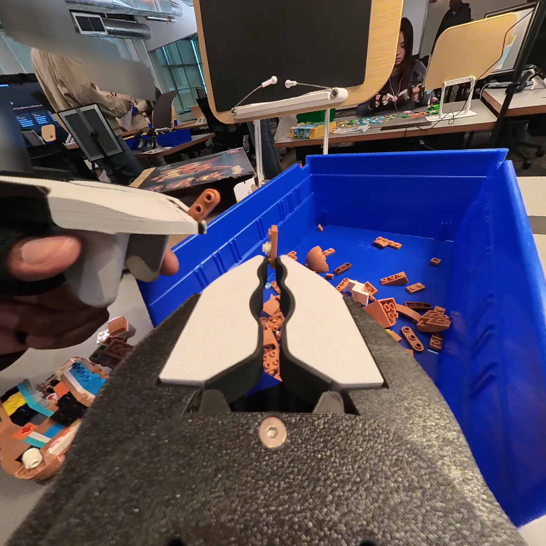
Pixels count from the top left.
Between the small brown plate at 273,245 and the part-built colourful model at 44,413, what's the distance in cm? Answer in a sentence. From the small brown plate at 273,245 to the part-built colourful model at 44,413 it is 19.3 centimetres.
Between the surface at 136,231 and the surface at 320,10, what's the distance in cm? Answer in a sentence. From the surface at 136,231 to the surface at 320,10 it is 44.5 centimetres.
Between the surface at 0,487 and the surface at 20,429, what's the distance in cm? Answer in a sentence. From the surface at 0,487 to the surface at 20,429 it is 6.5 centimetres.
